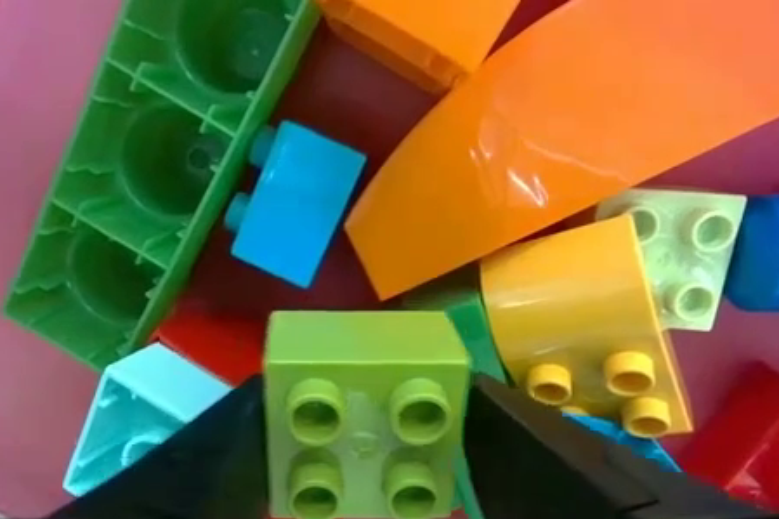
Would choosing the yellow rounded block at [582, 341] be an error if the request was for whichever of the yellow rounded block at [582, 341] and the light blue block at [285, 219] is further right in the image? Answer: no
Looking at this photo, which side of the yellow rounded block at [582, 341] holds the light blue block at [285, 219], right or left? Answer: left
